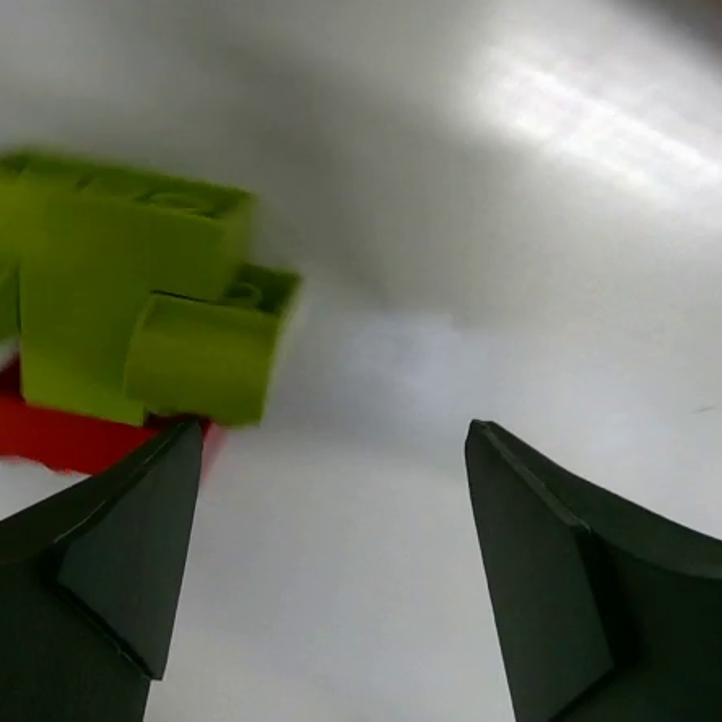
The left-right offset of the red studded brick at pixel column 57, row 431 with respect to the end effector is 0.069 metres left.
